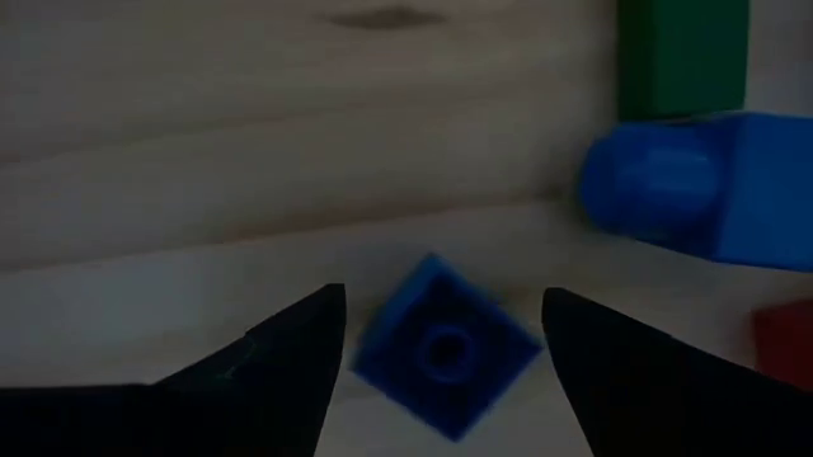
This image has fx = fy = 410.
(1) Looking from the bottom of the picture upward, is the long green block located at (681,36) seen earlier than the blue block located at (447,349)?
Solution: no
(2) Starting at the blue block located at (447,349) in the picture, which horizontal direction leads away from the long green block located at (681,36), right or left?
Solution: left
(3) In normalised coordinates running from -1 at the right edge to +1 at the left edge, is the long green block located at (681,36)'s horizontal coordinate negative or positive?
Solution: negative
